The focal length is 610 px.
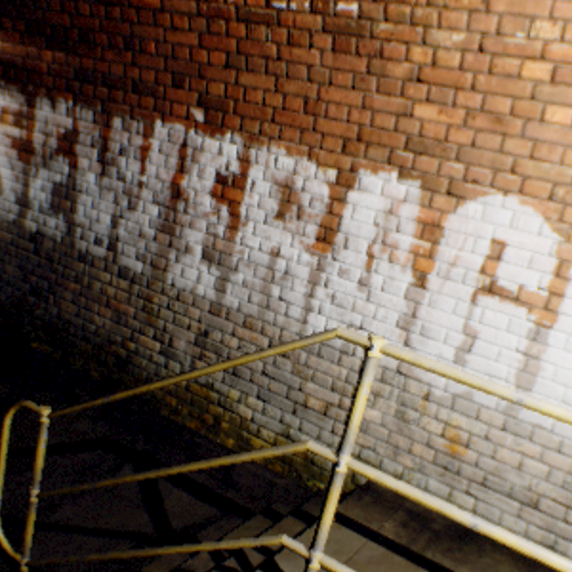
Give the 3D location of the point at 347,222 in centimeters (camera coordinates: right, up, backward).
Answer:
(39, 38, -388)

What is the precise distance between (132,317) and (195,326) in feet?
2.09

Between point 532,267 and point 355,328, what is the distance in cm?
113

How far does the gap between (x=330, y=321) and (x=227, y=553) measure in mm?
1567

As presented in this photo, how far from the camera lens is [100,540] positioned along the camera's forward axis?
388 cm

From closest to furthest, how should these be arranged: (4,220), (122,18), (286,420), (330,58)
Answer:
1. (330,58)
2. (286,420)
3. (122,18)
4. (4,220)

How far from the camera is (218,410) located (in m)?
4.51

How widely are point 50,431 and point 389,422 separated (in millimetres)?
2763

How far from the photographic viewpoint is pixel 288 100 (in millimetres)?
3969

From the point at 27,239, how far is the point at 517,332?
4.19 m

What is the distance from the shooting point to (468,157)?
344cm

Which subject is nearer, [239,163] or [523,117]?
[523,117]

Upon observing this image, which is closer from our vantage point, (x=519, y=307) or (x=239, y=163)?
(x=519, y=307)

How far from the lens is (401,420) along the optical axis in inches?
149

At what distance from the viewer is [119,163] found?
4.84m

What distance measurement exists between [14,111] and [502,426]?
15.3 feet

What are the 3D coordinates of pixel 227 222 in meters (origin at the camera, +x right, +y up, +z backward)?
(-0.41, 0.43, -4.36)

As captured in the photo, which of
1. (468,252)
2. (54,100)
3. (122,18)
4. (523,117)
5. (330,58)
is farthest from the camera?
(54,100)

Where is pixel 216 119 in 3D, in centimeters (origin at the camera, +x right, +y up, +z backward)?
(-47, 112, -430)

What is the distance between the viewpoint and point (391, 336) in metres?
3.78

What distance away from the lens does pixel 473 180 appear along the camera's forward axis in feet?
11.3

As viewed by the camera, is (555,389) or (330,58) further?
(330,58)

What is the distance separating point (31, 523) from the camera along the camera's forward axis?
11.3 feet
